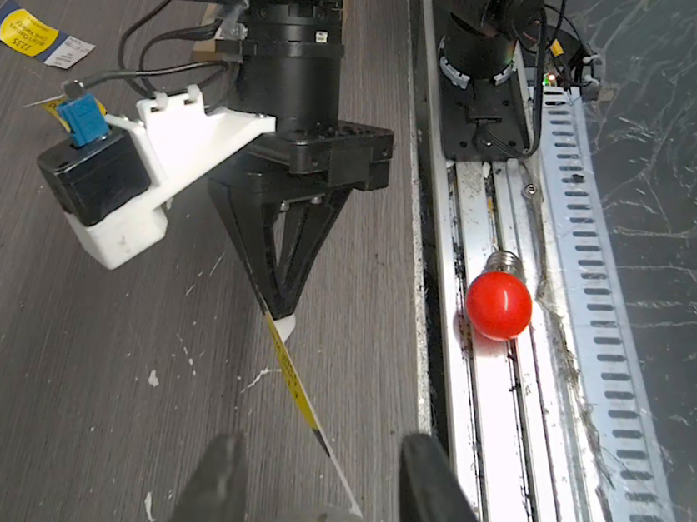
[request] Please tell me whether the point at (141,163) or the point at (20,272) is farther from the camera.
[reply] point at (20,272)
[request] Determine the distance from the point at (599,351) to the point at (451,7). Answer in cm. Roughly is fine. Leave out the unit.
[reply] 25
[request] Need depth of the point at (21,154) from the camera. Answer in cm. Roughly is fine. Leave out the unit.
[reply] 50
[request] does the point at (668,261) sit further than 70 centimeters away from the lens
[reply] Nope
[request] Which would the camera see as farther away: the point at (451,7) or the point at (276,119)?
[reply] point at (451,7)
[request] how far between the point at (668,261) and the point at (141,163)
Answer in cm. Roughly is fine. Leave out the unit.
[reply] 39
